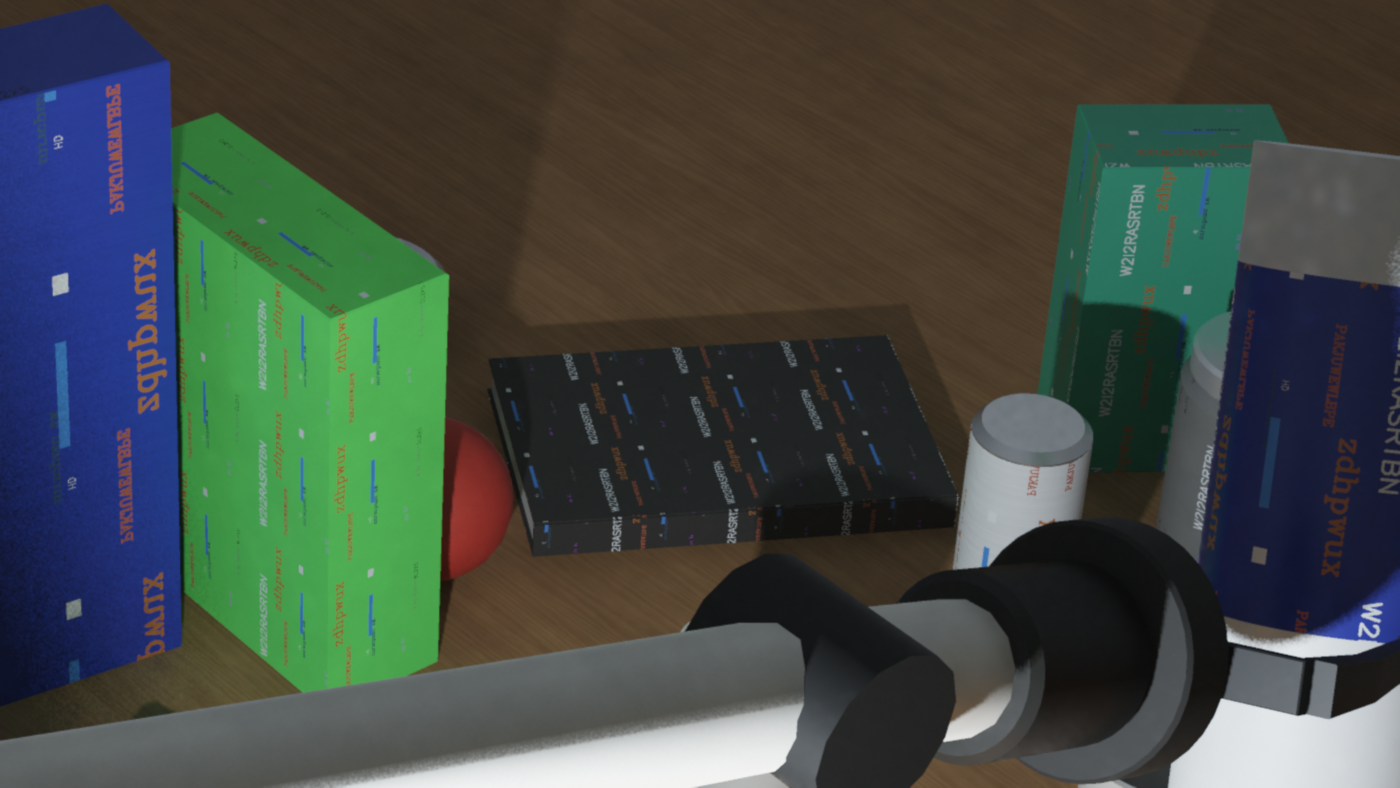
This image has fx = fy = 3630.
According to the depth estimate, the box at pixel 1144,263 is 1.71 meters from the camera.
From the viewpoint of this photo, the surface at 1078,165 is 1.73 meters away.
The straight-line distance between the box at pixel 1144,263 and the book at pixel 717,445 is 0.22 meters.
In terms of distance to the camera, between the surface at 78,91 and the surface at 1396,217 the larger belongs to the surface at 78,91.
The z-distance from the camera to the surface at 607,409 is 1.77 meters.
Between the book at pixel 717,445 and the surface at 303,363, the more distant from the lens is the book at pixel 717,445.
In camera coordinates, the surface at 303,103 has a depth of 2.03 meters.
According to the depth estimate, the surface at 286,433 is 1.53 meters from the camera.
